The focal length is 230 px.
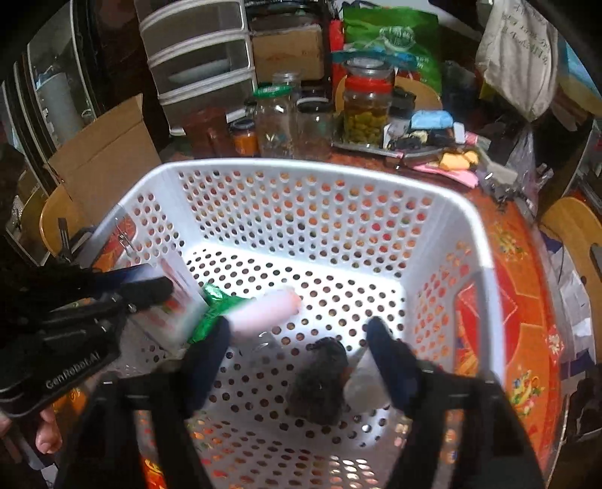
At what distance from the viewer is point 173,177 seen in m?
0.21

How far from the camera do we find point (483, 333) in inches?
3.37

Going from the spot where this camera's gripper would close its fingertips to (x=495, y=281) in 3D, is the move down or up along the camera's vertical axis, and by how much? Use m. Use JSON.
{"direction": "up", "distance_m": 0.023}

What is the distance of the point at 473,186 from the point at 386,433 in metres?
0.40

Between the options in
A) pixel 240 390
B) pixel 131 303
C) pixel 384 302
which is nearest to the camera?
pixel 131 303

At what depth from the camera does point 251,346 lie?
0.20 meters

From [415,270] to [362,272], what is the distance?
0.06 meters

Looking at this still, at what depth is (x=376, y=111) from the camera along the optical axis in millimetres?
335

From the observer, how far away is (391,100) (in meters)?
0.32

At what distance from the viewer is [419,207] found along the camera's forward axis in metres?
0.16

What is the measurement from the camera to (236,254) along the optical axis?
266 mm

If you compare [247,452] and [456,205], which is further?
[456,205]

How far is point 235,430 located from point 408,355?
0.15m

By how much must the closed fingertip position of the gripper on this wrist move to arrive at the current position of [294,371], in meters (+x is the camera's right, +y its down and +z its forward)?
(-0.004, 0.062, 0.056)

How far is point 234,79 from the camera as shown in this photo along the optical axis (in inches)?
13.97

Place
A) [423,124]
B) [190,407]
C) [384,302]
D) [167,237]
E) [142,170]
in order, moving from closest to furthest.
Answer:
[190,407] → [384,302] → [167,237] → [423,124] → [142,170]

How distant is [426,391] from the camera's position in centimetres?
6.2

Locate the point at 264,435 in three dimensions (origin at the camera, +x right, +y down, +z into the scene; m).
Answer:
(-0.027, 0.145, 0.147)

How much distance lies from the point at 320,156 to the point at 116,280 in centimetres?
36.5

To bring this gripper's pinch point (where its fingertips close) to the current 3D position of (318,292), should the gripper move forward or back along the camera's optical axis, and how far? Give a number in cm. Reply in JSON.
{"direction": "forward", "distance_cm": 9.8}

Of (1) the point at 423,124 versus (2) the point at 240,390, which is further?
(1) the point at 423,124

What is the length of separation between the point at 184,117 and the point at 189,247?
1.098 feet

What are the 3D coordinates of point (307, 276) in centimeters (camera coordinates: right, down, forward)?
(1.1, 1.9, 24.1)

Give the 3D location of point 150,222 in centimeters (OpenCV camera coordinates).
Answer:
(-15.7, -3.8, 20.9)

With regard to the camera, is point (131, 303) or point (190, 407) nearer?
point (190, 407)

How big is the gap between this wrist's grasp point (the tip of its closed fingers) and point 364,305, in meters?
0.11

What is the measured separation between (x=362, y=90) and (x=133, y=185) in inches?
18.88
